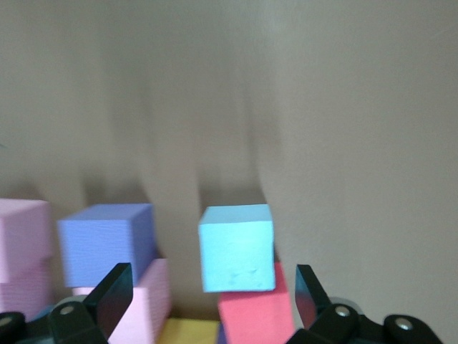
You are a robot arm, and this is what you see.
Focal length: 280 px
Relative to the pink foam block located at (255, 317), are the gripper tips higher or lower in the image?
higher
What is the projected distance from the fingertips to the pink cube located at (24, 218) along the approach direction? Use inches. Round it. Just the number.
4
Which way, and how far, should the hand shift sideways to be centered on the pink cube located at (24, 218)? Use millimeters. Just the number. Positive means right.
-190
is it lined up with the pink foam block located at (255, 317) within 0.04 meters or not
nope
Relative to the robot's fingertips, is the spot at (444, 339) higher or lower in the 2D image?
lower
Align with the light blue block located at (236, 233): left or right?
right
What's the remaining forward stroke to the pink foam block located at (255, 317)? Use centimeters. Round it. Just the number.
6
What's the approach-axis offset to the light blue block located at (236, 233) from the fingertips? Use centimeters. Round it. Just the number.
6
